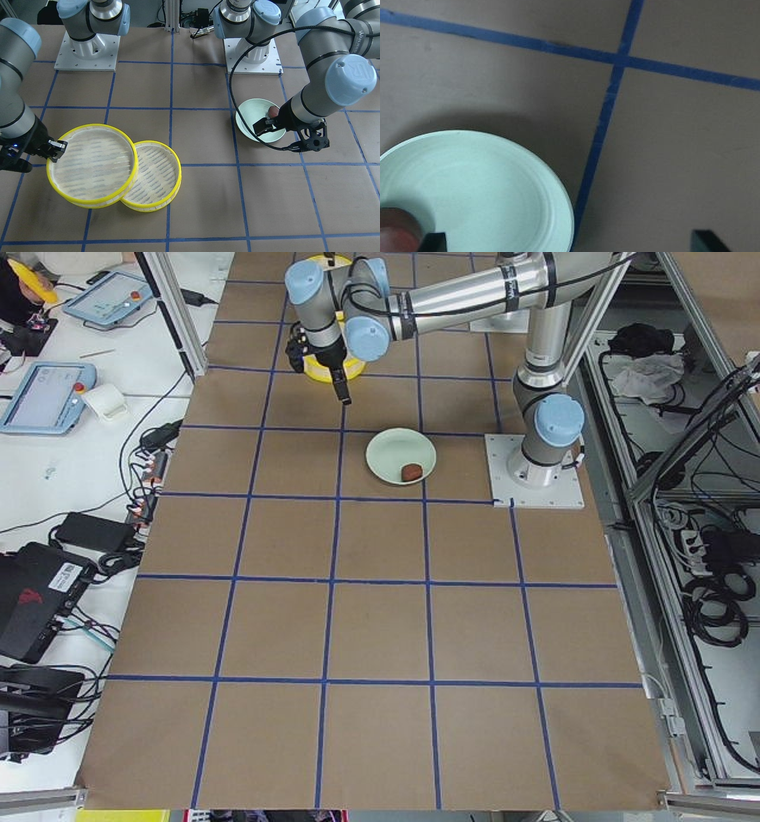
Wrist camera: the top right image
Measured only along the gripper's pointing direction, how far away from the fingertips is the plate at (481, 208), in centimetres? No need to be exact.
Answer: 22
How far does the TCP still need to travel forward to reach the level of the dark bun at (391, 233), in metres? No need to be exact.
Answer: 0.18
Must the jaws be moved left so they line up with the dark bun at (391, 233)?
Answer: Yes
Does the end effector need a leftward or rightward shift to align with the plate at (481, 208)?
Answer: left
